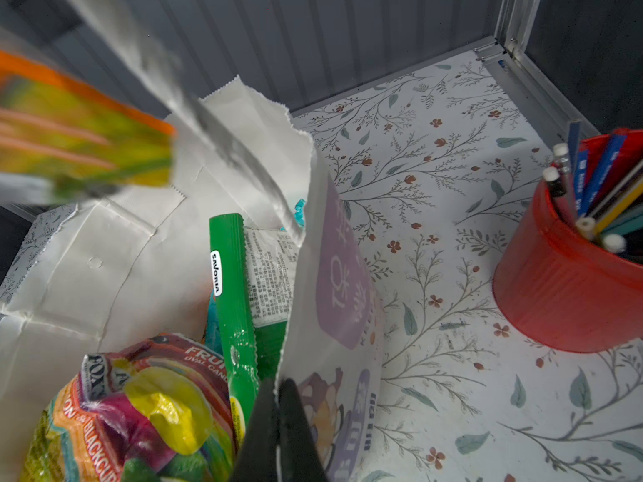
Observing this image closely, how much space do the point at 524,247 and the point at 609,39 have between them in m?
0.34

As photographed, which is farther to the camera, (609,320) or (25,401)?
(609,320)

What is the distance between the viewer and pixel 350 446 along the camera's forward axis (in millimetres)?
149

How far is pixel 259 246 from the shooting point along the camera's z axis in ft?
0.54

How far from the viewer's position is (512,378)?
0.30 m

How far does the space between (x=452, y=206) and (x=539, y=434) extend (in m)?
0.23

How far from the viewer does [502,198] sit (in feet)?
1.26

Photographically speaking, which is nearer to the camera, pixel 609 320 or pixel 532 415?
pixel 609 320

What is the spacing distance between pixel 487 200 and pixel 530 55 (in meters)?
0.33

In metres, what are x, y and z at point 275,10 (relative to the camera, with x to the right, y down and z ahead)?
(-0.079, -0.362, 0.454)

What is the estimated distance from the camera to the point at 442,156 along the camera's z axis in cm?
43.5

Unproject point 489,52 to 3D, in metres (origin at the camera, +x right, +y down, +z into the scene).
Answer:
(0.284, -0.307, 0.528)

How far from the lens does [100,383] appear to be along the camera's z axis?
13.2 centimetres

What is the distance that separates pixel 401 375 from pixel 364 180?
260 mm

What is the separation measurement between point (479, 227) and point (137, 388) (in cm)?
38.1

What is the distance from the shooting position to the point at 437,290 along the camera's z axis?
351mm

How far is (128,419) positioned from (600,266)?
0.27 metres

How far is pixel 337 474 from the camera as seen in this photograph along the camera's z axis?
0.462ft

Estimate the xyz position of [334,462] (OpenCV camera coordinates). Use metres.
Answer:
(0.005, 0.096, 0.133)

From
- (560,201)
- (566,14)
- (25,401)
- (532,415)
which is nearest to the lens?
(25,401)

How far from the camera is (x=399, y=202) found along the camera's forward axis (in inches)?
16.43

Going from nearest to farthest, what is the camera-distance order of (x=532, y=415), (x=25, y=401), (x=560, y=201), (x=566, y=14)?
1. (x=25, y=401)
2. (x=560, y=201)
3. (x=532, y=415)
4. (x=566, y=14)

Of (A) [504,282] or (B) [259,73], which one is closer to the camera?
(A) [504,282]
